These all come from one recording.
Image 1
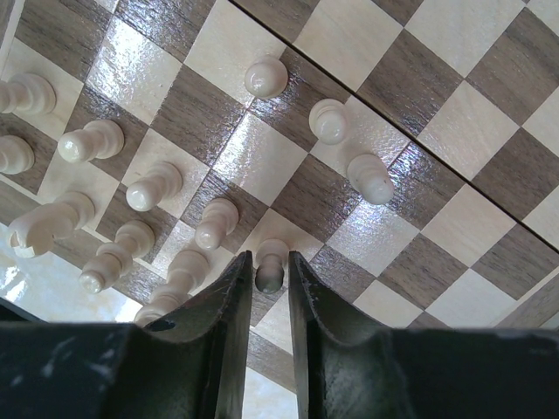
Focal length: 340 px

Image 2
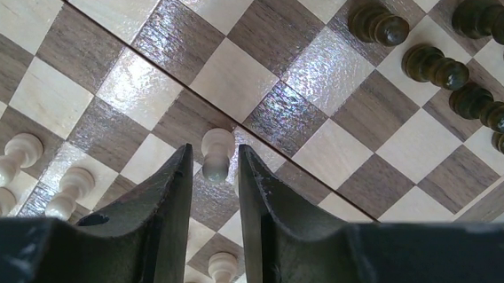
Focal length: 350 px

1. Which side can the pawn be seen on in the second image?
left
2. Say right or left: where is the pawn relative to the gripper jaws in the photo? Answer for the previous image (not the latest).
left
